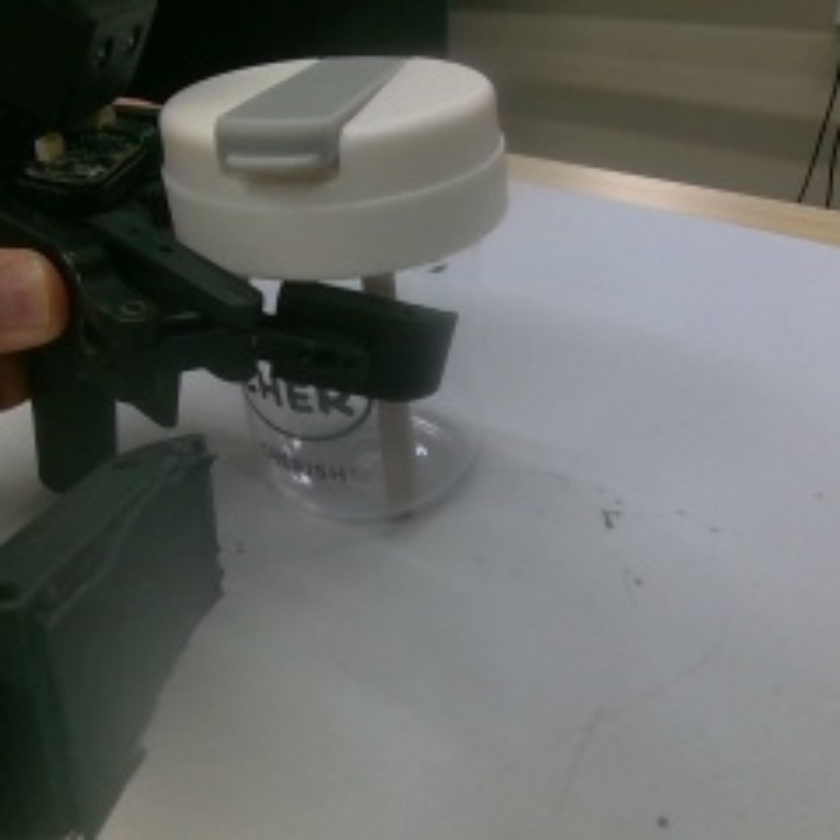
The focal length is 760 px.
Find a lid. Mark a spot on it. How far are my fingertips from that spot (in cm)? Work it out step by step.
Where the fingertips would meet: at (531, 477), depth ≈ 11.2 cm
Lid: at (334, 180), depth ≈ 15.7 cm
Forward = object depth - fingertip depth = 15.7 - 11.2 = 4.5 cm
Right of the fingertips ≈ -3.7 cm
Down from the fingertips ≈ -5.8 cm
Straight-line distance = √(forward² + right² + down²) = √(4.5² + (-3.7)² + (-5.8)²) = 8.2 cm
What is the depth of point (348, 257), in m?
0.16
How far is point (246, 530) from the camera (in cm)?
22.5
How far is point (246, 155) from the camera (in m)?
0.15
